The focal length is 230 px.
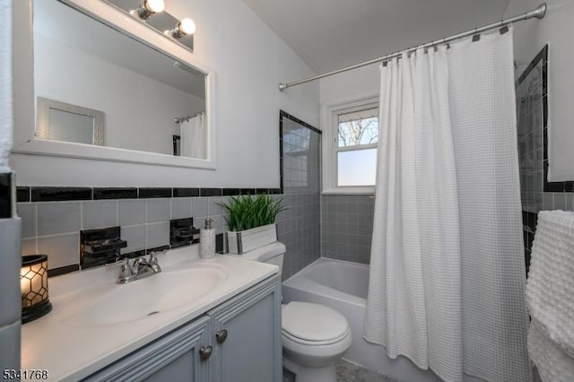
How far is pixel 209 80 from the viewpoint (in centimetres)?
129

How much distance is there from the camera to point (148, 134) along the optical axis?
1.05 meters

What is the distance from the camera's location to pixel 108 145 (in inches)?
35.7

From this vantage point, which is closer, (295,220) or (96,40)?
(96,40)

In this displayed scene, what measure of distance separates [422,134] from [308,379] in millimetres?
1515

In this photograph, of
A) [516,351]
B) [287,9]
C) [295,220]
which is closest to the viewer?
[516,351]

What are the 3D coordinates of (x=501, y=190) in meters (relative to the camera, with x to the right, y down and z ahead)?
(1.12, 0.00, 1.18)

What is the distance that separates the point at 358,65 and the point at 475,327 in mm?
1732

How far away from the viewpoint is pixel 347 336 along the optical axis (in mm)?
1190

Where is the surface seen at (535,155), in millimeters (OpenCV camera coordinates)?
(1363, -194, 1239)

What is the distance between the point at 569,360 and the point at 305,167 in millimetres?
1867

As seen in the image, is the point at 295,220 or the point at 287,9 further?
the point at 295,220

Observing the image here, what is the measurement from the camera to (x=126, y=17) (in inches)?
38.0

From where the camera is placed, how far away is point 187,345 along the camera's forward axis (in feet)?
2.15

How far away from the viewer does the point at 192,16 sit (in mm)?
1216

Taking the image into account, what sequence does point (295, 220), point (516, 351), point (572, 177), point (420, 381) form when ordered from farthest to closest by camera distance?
point (295, 220) → point (420, 381) → point (516, 351) → point (572, 177)

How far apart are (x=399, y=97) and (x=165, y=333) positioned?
5.39ft

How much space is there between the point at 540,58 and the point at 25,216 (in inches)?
89.5

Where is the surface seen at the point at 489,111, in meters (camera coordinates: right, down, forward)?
(1.08, -0.42, 1.20)

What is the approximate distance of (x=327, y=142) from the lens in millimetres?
2570

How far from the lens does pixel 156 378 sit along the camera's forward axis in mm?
588

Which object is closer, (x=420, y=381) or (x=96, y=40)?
(x=96, y=40)

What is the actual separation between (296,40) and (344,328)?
2.17 meters
